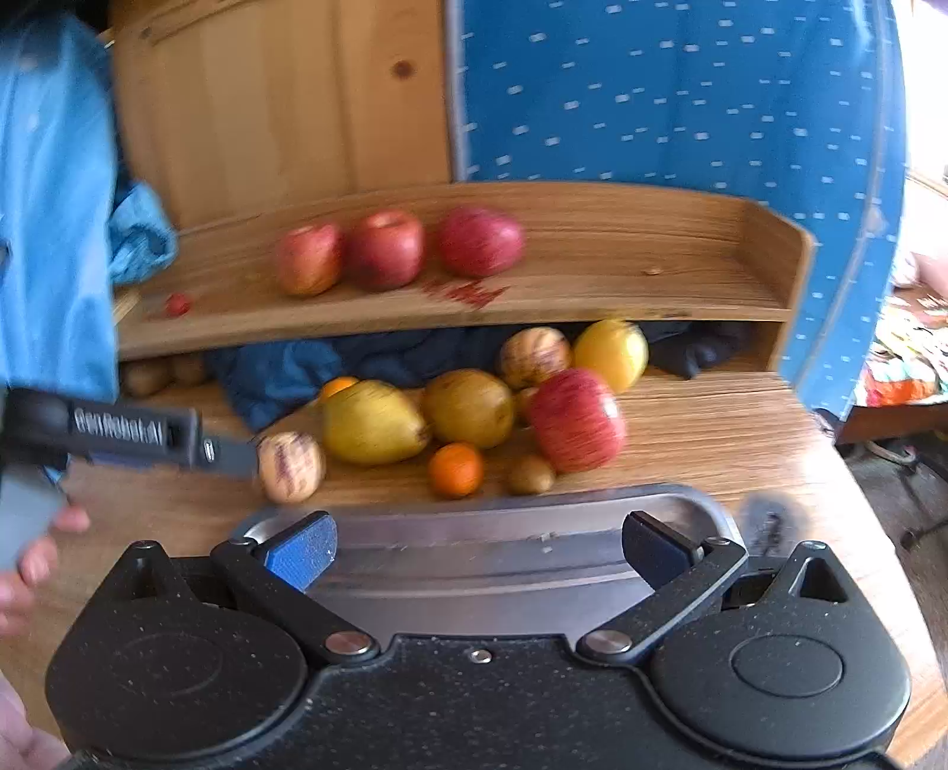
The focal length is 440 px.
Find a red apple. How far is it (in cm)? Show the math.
Location: (575, 417)
Endpoints: (554, 374), (597, 468)
Apparent size = sqrt((597 - 554)**2 + (468 - 374)**2) = 103 px
True size ~ 6.0 cm
Distance = focal length * true size / apparent size = 440 * 6.0 / 103 = 25.6 cm
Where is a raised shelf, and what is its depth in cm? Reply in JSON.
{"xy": [592, 295], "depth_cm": 32.4}
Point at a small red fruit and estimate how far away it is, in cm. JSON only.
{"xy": [177, 304], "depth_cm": 34.2}
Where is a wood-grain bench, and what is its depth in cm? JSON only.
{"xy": [711, 427], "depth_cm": 30.2}
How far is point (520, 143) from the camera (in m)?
0.328
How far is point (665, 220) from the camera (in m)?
0.361
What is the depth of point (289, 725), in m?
0.038
